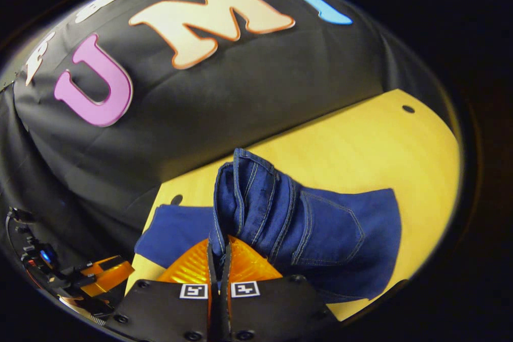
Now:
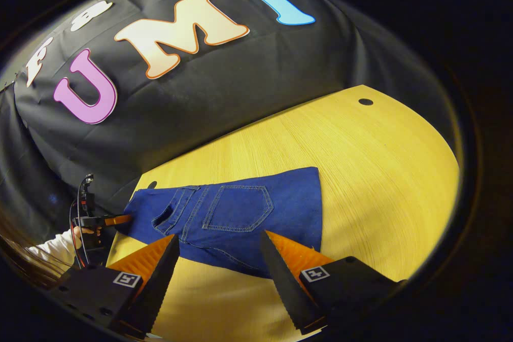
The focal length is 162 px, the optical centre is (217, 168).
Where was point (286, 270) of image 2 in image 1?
on the gripper
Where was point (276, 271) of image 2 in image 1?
on the gripper
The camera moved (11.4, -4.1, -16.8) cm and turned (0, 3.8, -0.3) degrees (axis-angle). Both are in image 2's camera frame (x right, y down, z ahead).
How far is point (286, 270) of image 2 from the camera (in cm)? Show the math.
In image 1: it moves with the camera, so can't triangulate
Depth ~ 7.8 cm
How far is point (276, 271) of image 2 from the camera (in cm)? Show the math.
In image 1: it moves with the camera, so can't triangulate
Depth ~ 8.7 cm
